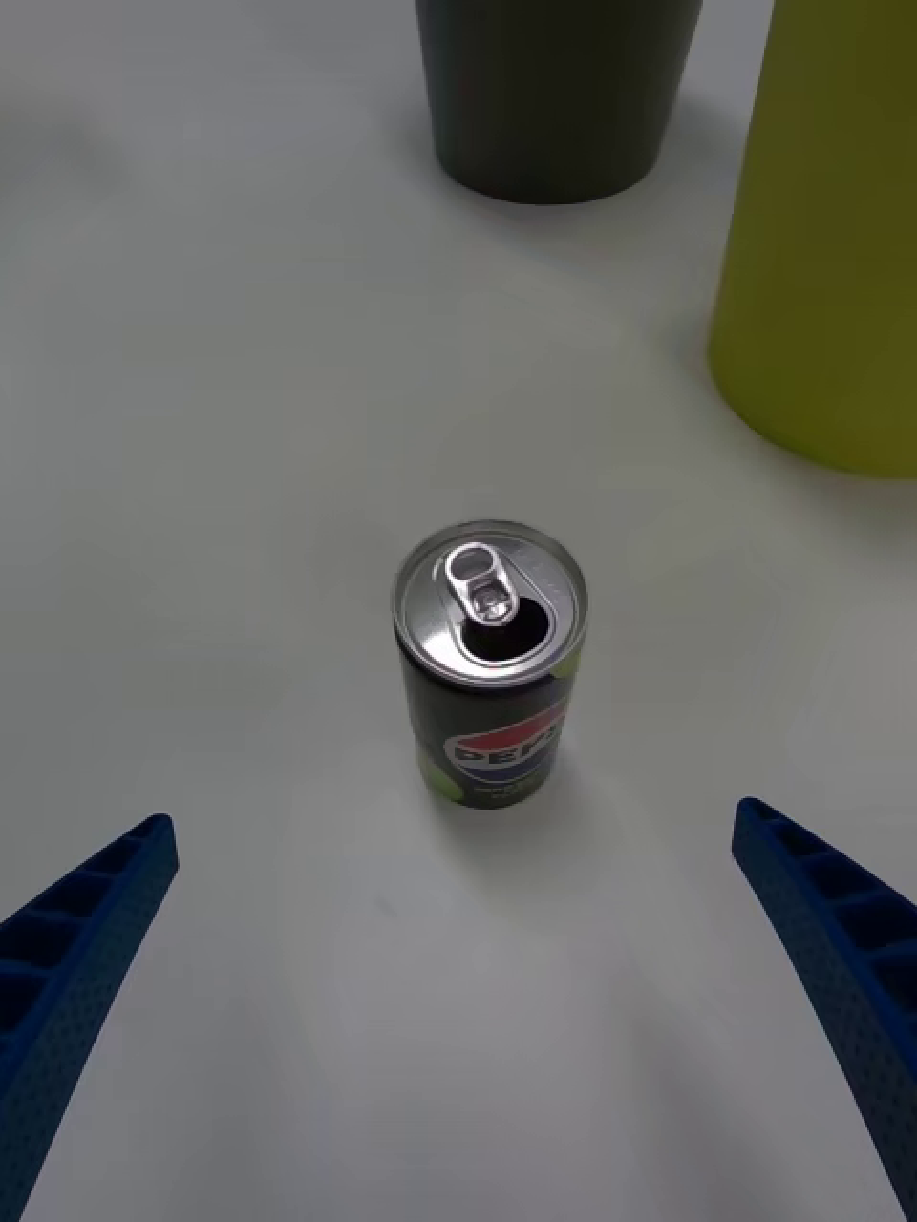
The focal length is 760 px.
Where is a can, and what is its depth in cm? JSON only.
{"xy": [488, 642], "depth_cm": 18.8}
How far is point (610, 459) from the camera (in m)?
0.354
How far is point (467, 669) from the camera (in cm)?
18.5
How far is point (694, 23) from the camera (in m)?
0.425
